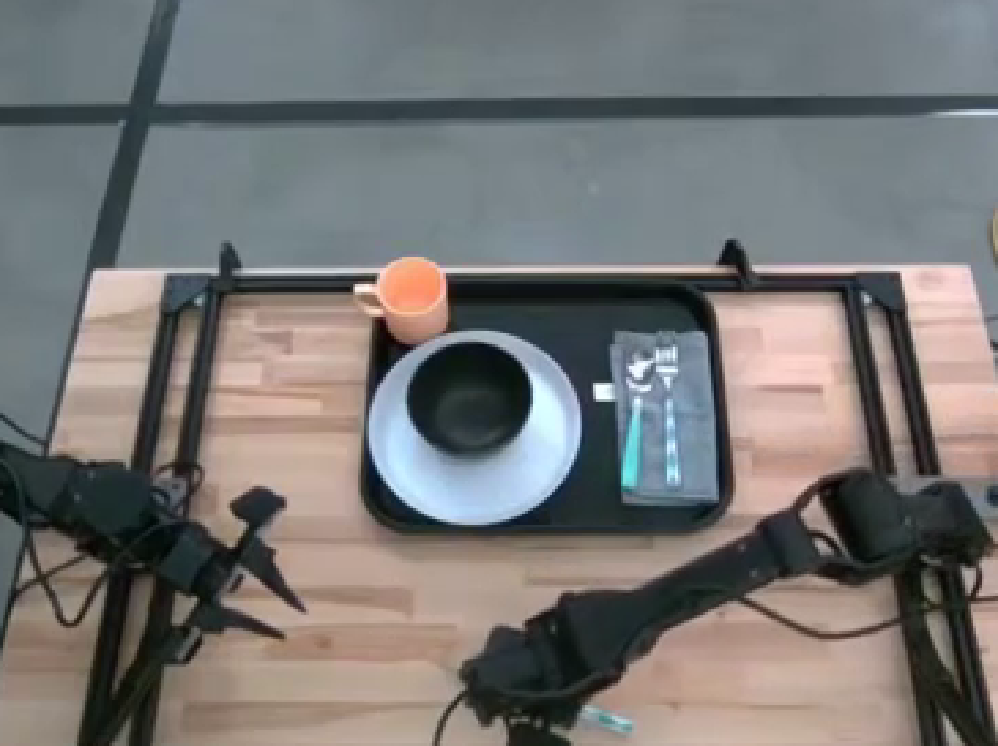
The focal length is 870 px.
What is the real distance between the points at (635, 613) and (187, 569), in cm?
39.7
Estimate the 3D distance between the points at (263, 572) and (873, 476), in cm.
56.1
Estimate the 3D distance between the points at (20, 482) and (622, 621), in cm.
59.4
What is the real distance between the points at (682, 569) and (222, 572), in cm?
43.5
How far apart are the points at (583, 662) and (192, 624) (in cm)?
38.2
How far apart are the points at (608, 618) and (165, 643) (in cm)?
41.2
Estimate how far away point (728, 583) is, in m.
0.70
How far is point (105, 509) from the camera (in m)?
0.77
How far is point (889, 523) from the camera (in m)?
0.70
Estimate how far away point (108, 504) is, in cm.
76.9
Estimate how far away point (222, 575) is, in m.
0.84
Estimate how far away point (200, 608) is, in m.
0.83
